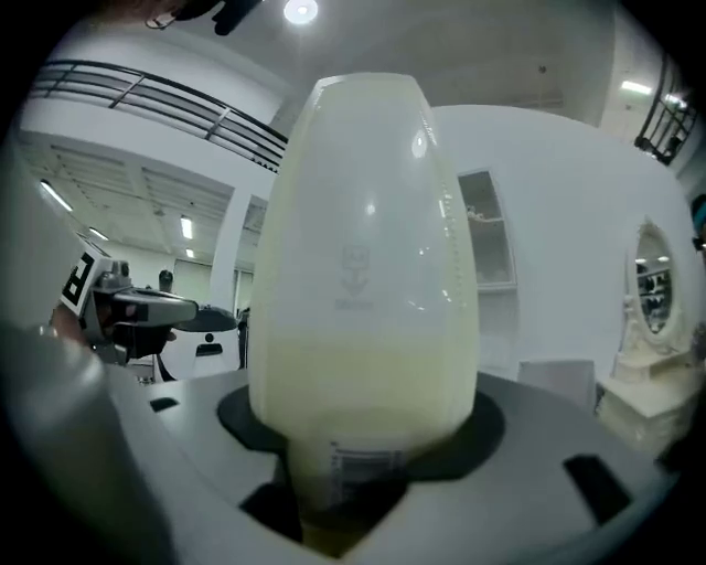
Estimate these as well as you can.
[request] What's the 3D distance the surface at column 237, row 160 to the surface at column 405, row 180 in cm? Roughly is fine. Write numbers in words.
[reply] Two hundred thirty-two centimetres.
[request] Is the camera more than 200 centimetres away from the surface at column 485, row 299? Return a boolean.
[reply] False
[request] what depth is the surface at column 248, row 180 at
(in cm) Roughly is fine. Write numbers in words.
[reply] One hundred fifty-nine centimetres.
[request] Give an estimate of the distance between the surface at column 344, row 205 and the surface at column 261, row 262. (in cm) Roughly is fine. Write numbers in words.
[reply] Four centimetres.
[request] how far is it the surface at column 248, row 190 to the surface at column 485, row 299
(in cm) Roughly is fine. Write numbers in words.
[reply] Two hundred forty centimetres.
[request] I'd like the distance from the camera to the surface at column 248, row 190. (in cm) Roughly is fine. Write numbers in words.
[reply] One hundred sixty-one centimetres.
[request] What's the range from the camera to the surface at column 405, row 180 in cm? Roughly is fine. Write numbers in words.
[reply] Seven centimetres.
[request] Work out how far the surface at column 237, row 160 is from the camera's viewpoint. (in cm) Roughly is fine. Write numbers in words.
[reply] One hundred forty-three centimetres.
